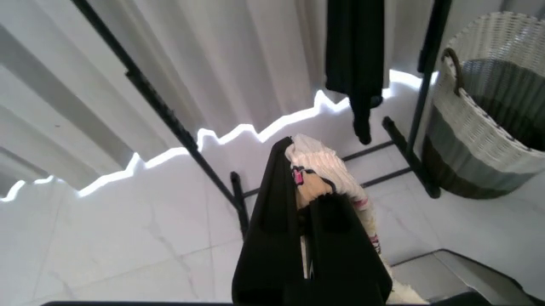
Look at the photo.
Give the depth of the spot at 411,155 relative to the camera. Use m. The depth is 1.092 meters.
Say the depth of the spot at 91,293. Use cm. 107.4 centimeters or so.
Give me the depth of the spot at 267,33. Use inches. The camera is 42.1 inches from the spot at 267,33.
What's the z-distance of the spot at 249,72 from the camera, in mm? Depth: 1187 millimeters.
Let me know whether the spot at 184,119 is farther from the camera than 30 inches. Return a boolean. true
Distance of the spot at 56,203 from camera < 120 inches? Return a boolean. true
